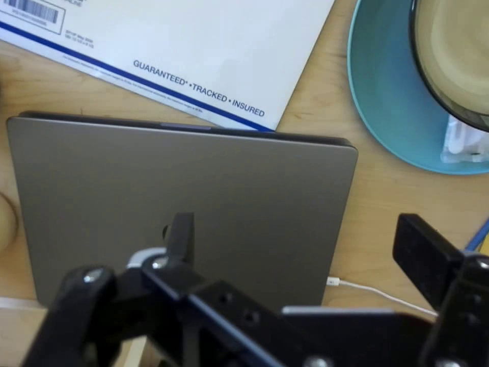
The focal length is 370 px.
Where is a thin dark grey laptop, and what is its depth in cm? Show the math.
Location: (112, 174)
Edge pixels: (21, 207), (338, 231)
Size in pixels = sqrt((338 - 21)**2 + (231 - 207)**2) = 318 px
True size ~ 36.2 cm
Depth = focal length * true size / size in pixels = 370 * 36.2 / 318 = 42.1 cm
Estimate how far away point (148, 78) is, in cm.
39.0
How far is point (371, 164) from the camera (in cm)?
41.7
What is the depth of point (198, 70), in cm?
38.6
